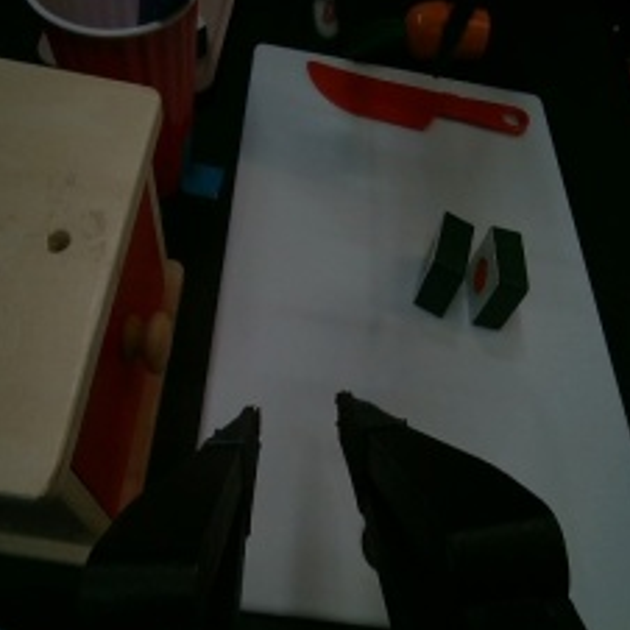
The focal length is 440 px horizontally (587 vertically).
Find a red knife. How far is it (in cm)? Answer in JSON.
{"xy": [413, 101], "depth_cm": 38.9}
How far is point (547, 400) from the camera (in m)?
0.290
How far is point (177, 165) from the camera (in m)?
0.310
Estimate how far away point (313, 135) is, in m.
0.361
